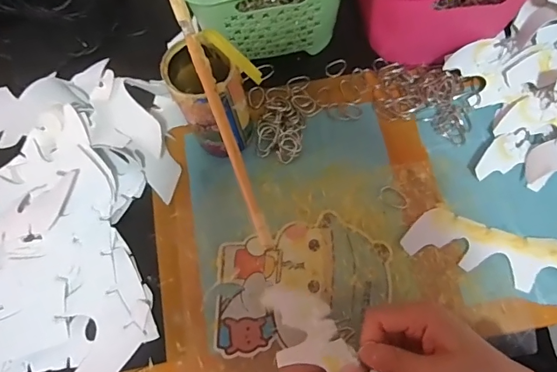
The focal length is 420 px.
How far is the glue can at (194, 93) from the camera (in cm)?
41.6
